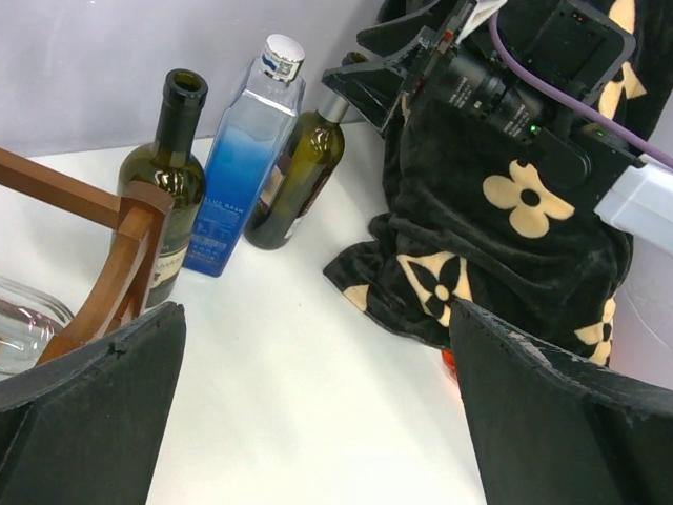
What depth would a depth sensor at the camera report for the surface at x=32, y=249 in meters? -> Approximately 0.490 meters
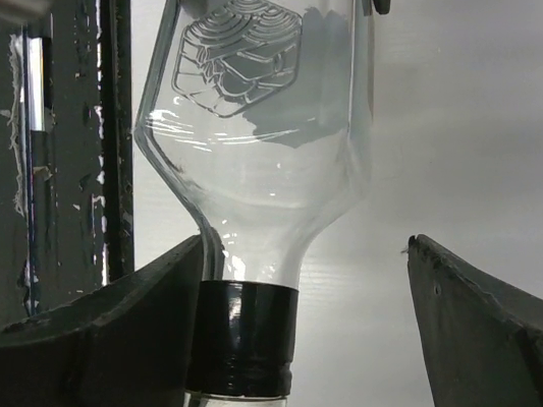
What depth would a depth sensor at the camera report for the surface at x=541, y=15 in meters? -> Approximately 0.256 meters
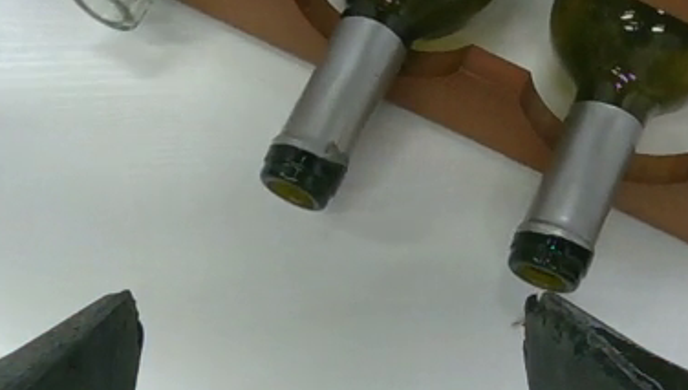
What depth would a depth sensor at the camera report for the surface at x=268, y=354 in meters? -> Approximately 0.290 meters
